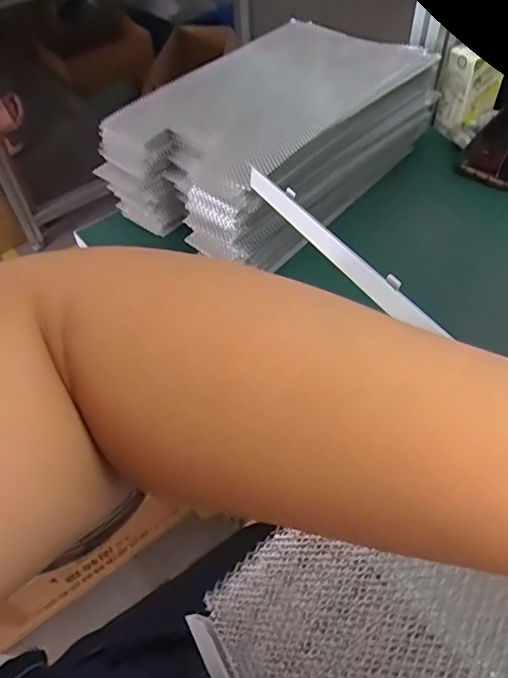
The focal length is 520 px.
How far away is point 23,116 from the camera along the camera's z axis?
2247 millimetres

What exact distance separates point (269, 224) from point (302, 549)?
0.32 metres

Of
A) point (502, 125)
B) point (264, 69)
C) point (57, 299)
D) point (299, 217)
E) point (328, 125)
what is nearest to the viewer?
point (57, 299)

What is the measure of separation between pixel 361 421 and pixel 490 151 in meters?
0.74

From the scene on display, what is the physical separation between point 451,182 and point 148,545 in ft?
2.83

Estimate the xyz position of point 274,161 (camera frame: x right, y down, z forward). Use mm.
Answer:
(19, -164, 479)

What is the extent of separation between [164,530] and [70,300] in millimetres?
973

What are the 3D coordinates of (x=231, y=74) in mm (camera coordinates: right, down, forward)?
(-26, -312, 612)

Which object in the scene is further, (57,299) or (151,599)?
(151,599)

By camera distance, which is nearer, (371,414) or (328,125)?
(371,414)

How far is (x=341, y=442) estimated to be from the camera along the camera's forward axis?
0.604ft

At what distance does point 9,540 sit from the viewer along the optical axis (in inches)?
6.90

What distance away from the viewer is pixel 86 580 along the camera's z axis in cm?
100.0

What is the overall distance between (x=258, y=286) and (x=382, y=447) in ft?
0.24

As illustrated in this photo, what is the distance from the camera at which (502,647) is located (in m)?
0.30

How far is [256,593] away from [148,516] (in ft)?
2.45

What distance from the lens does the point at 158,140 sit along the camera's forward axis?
0.55 meters

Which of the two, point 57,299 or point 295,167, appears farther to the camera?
point 295,167

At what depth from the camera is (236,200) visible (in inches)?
18.55

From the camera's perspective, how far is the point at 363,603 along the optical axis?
0.33 metres

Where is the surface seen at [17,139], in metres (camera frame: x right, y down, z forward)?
(-0.998, -0.842, 2.187)

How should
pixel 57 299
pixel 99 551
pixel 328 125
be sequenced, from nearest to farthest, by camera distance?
1. pixel 57 299
2. pixel 328 125
3. pixel 99 551

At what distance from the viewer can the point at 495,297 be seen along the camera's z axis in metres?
0.54
